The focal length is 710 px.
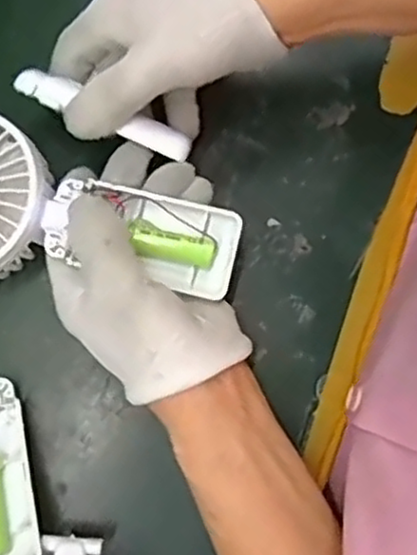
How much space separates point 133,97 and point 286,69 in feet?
0.436

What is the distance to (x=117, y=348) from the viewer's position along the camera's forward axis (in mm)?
328

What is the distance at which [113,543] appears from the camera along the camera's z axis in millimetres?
386

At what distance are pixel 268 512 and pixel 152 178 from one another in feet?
0.551

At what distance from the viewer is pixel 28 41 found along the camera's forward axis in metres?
0.417

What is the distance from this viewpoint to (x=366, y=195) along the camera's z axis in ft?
1.356

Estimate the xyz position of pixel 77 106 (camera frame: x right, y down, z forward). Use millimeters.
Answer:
(-63, -82, 334)

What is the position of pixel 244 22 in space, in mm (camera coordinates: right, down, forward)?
(16, -115, 317)

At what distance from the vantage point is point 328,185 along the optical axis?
0.408 m

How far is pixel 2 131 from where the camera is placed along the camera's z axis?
1.153 ft

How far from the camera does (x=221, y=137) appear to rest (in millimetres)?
404

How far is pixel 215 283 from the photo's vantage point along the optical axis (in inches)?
14.02

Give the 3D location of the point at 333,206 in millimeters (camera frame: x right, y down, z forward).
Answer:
(70, -41, 407)

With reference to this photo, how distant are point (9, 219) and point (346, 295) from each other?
18.8 centimetres

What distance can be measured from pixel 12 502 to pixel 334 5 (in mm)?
289

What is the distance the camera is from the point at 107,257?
32.2 centimetres

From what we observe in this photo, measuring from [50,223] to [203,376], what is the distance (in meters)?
0.111
